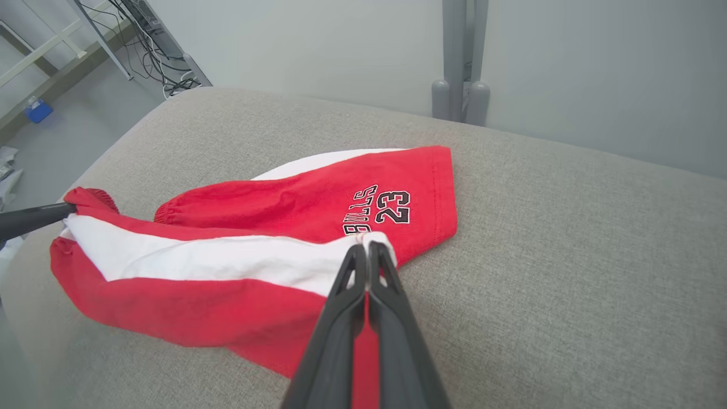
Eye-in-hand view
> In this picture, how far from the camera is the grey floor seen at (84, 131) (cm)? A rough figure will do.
about 129 cm
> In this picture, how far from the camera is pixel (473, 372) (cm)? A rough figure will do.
about 18 cm
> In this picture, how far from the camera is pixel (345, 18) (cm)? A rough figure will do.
about 54 cm
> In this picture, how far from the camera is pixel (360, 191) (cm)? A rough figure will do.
about 26 cm
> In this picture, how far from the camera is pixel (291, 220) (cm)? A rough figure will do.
about 27 cm
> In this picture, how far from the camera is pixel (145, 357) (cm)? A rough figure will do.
about 26 cm
